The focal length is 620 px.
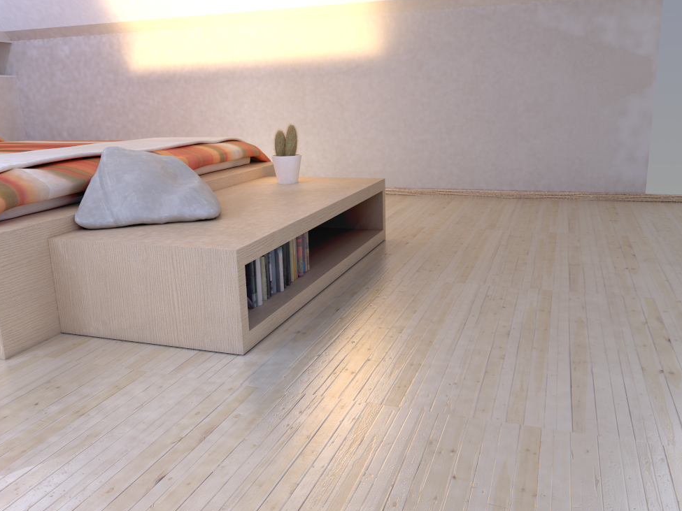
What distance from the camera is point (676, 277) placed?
2.35 metres

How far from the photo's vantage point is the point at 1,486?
117cm

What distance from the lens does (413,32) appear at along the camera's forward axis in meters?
4.16

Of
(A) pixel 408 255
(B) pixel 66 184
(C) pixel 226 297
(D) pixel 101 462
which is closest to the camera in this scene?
(D) pixel 101 462

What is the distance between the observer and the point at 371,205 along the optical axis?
120 inches

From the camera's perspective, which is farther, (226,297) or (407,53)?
(407,53)

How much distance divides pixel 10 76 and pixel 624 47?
15.7ft

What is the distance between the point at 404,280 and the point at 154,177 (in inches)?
39.3

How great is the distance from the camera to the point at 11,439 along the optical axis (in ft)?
4.38

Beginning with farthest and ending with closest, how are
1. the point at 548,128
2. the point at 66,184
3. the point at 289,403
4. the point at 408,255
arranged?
1. the point at 548,128
2. the point at 408,255
3. the point at 66,184
4. the point at 289,403

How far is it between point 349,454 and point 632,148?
3375mm

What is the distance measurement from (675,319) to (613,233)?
1239 mm

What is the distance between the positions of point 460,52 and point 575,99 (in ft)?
2.62

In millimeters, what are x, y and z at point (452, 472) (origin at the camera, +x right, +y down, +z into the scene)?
(212, 411, 1180)

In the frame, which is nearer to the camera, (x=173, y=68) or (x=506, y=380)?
(x=506, y=380)

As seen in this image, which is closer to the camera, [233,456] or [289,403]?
[233,456]

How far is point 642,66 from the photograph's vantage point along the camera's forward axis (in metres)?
3.76

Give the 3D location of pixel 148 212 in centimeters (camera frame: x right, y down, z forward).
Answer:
(-62, -14, 201)

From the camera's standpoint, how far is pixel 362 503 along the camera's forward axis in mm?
1094

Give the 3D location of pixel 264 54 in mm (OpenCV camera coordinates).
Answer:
(-566, -1476, 4549)

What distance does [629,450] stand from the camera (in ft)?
4.05

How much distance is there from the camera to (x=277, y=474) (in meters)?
1.18

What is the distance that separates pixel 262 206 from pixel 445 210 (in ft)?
5.76
